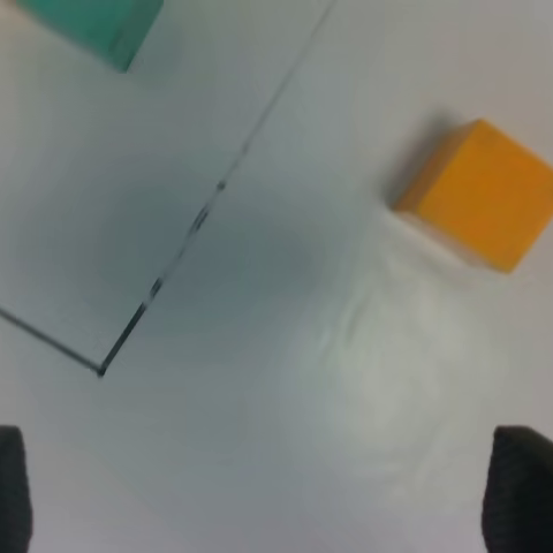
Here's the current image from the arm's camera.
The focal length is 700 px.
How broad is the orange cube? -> 49 mm
